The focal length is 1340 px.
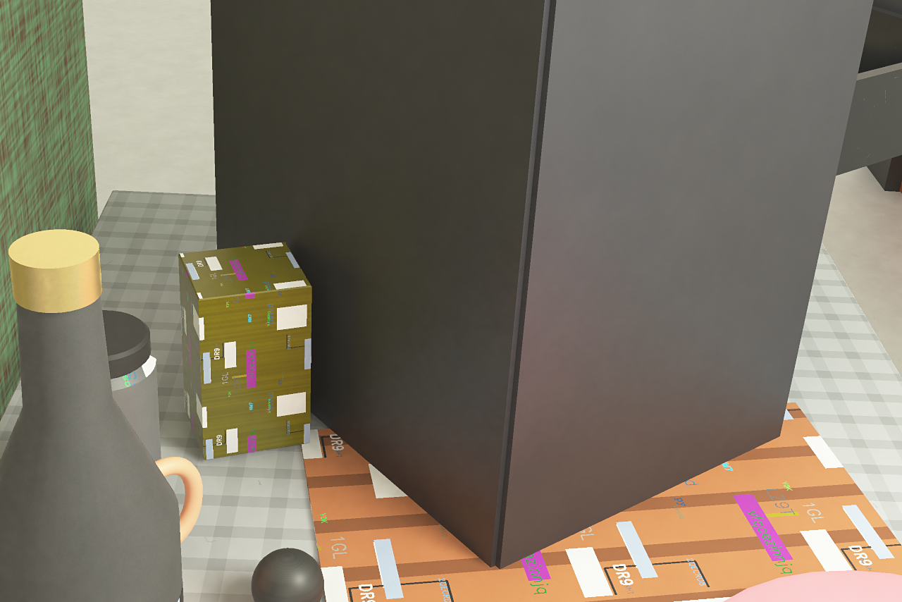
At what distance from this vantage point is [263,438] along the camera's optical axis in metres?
0.87

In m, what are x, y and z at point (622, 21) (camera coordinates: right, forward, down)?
(0.084, 0.656, -0.137)

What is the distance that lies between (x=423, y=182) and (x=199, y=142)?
238.9cm

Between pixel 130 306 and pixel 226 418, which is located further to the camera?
pixel 130 306

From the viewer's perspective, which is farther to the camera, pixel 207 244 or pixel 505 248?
pixel 207 244

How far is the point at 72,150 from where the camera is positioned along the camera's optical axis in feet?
3.73

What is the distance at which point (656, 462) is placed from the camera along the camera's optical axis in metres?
0.84

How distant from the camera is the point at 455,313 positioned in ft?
2.45

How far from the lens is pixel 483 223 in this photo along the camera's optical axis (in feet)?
2.32

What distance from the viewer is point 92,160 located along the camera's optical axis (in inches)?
47.68

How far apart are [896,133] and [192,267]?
1.525ft

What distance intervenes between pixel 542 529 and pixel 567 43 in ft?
0.99

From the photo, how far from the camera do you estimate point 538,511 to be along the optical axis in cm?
78.5

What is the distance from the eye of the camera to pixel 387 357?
81.9 centimetres

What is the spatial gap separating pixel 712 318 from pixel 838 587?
17.2 cm

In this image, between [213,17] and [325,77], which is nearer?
[325,77]

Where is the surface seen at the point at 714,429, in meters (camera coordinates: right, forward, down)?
(0.170, 0.868, 0.083)
